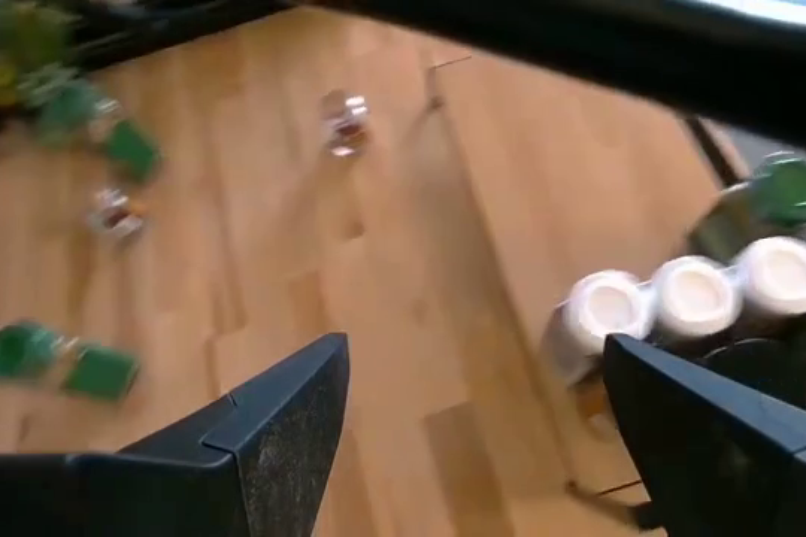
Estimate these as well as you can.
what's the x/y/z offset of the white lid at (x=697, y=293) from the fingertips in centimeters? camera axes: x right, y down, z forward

13.3, -0.6, 15.2

